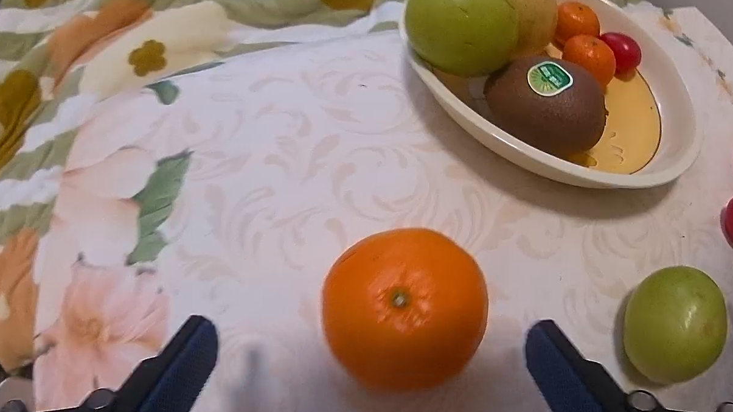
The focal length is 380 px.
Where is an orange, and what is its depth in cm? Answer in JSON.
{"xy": [404, 299], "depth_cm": 11.1}
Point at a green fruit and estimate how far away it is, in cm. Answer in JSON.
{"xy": [462, 19], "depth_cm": 14.3}
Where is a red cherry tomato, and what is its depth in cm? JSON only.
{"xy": [627, 54], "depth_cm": 19.8}
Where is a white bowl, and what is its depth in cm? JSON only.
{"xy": [678, 148], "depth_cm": 16.2}
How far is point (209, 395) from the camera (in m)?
0.135
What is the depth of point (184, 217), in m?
0.175
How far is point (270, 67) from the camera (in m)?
0.225
